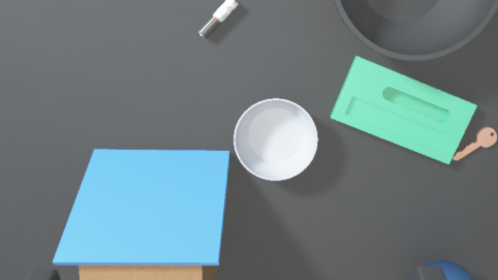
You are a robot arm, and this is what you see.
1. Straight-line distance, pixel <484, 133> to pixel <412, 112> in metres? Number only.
0.08
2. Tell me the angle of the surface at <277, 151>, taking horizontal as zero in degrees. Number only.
0
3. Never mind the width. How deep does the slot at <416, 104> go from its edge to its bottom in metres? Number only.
0.01
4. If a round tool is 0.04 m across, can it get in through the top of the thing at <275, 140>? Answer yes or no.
yes
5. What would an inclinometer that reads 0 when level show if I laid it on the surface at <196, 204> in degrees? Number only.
52
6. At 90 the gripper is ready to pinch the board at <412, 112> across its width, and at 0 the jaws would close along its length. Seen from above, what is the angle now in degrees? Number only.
21
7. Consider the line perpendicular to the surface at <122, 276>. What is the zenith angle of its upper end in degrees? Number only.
0
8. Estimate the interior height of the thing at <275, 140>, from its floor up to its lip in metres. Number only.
0.02
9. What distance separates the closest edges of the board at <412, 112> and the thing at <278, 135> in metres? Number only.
0.02
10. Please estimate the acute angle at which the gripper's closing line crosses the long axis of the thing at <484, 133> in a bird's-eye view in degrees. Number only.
35
